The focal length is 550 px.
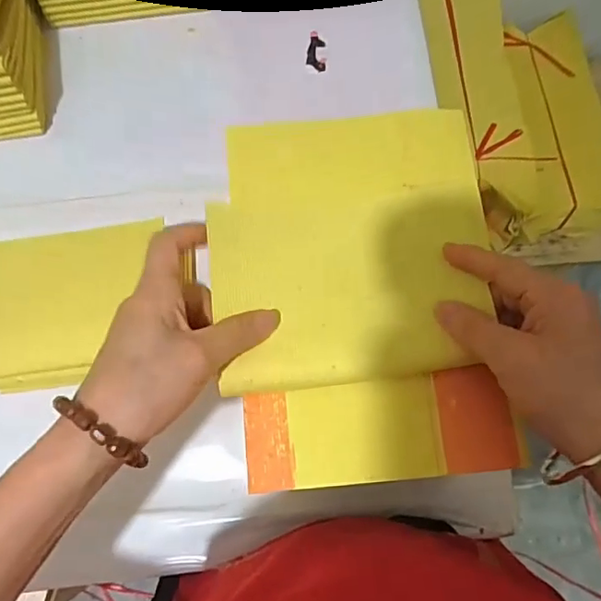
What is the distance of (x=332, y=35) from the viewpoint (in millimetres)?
551

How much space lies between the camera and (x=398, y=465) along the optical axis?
305mm

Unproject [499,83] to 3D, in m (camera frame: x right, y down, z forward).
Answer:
(0.382, -0.417, 1.062)

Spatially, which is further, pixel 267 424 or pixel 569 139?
pixel 569 139

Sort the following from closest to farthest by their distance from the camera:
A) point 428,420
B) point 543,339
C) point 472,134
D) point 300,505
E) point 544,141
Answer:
point 543,339, point 428,420, point 300,505, point 472,134, point 544,141

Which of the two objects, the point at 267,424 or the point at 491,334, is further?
the point at 267,424

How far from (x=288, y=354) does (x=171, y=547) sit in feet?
0.733

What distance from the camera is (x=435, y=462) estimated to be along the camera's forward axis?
305 millimetres

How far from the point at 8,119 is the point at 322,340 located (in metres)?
0.391

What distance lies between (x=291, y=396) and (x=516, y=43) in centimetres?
127.5

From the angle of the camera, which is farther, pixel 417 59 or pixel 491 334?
pixel 417 59

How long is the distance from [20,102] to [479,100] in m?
0.840

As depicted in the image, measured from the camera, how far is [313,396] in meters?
0.314

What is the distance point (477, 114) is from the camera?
1.046 m

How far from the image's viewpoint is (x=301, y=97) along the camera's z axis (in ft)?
1.784

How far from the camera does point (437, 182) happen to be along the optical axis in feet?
1.117

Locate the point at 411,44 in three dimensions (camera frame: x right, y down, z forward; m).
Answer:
(0.110, -0.253, 0.546)

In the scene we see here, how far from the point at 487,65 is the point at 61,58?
81.6 cm

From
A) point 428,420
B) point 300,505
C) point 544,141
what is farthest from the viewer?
point 544,141

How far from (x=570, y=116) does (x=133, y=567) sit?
4.210ft

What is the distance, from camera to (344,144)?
36.6 centimetres

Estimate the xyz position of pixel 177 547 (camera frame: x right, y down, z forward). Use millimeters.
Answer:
(-95, 191, 428)

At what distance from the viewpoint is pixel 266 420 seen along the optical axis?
0.313 metres
